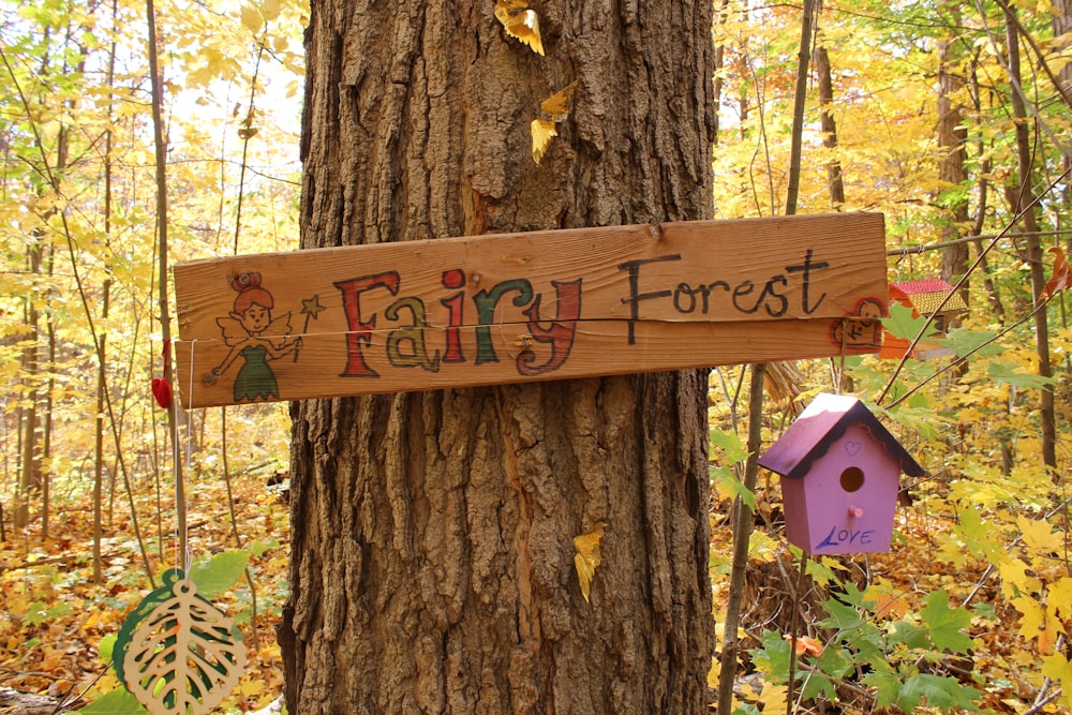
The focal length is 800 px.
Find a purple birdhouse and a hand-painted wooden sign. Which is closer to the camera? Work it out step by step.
Purple birdhouse: at (838, 478), depth ≈ 85.1 cm
Hand-painted wooden sign: at (529, 304), depth ≈ 75.2 cm
Comparison: 75.2 < 85.1
Closer: hand-painted wooden sign
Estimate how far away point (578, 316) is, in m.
0.76
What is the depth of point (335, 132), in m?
0.84
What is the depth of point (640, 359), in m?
0.76
